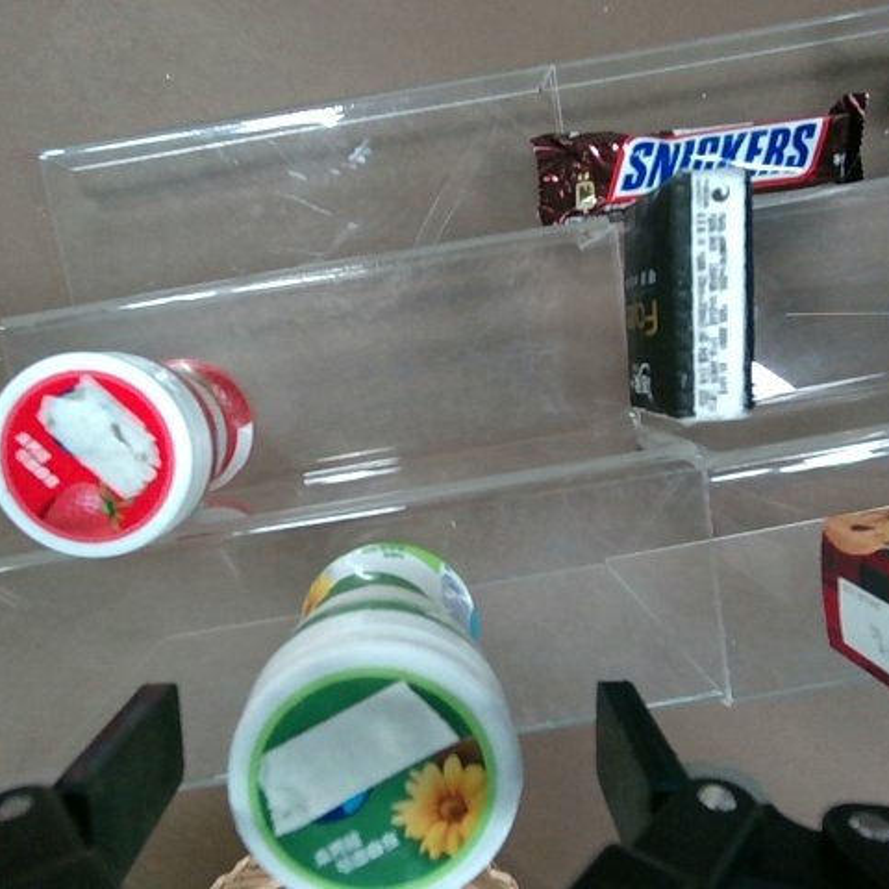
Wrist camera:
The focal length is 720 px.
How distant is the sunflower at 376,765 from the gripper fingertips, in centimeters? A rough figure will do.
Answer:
approx. 3 centimeters
